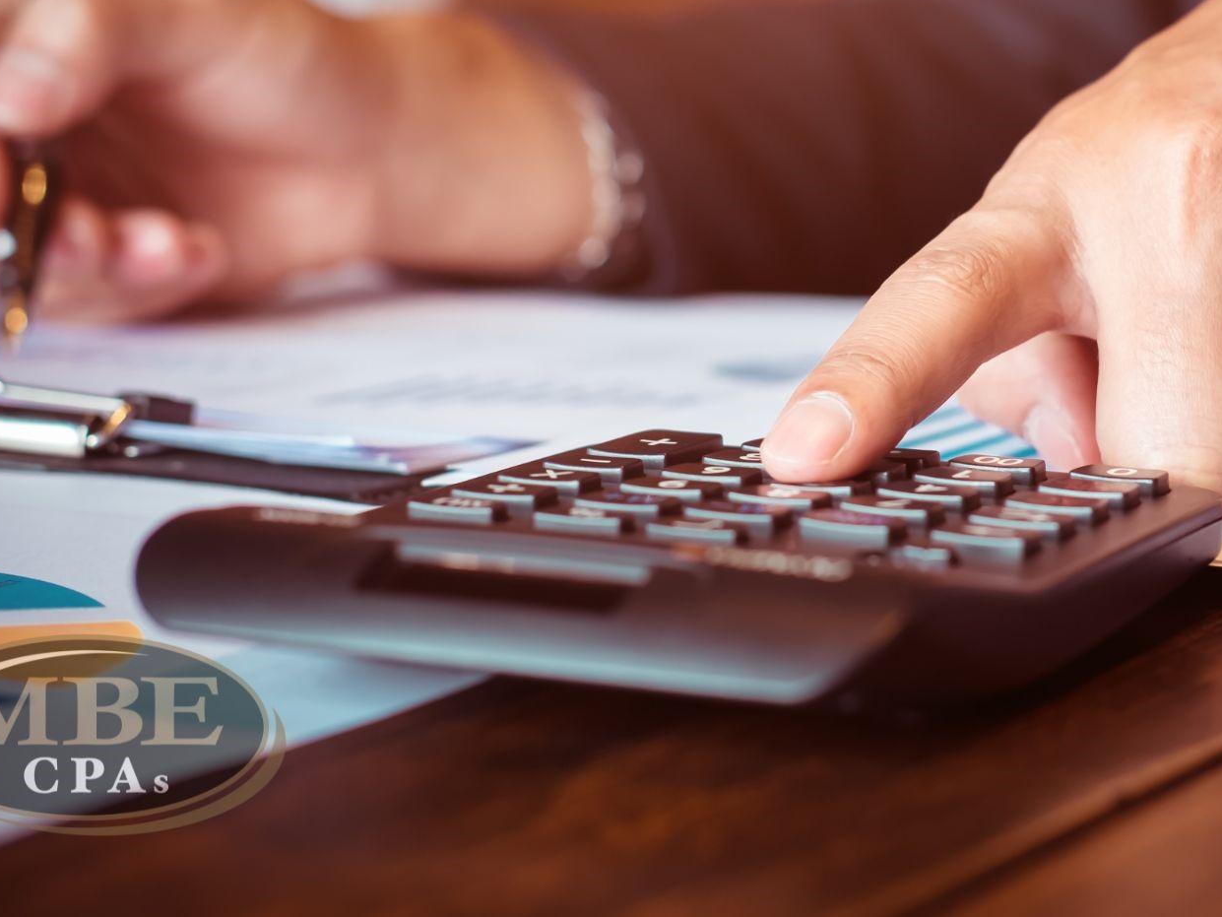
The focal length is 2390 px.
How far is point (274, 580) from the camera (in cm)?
30.5
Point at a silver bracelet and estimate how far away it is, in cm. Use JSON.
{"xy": [608, 191], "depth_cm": 65.6}
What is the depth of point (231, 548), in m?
0.309
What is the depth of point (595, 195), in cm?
65.9
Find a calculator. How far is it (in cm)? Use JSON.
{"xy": [709, 571], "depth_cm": 29.6}
